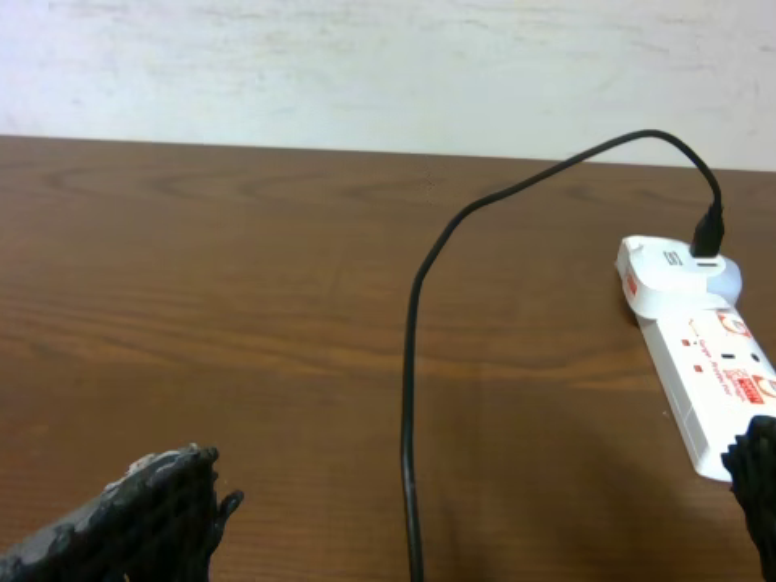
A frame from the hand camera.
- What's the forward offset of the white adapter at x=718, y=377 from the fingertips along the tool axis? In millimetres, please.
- 168mm
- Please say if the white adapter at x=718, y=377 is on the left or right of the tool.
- right
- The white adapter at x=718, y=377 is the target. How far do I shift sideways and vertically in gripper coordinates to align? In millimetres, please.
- 141mm to the right; 91mm down
